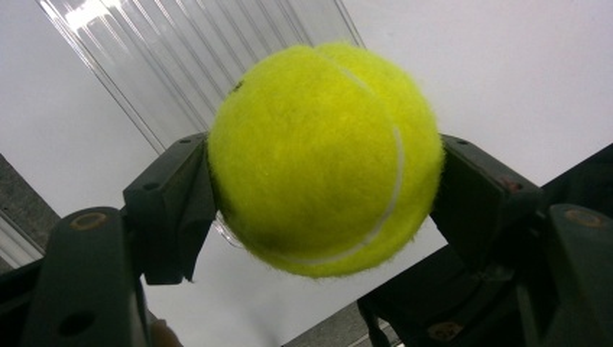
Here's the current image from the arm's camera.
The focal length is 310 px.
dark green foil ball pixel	can't see any dark green foil ball
farther from lens, pixel 392,61 or the held tennis ball seen at 326,158	pixel 392,61
the ribbed tray seen at 179,65 depth value	19.1 centimetres
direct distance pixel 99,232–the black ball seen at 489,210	no black ball visible
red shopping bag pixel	not visible
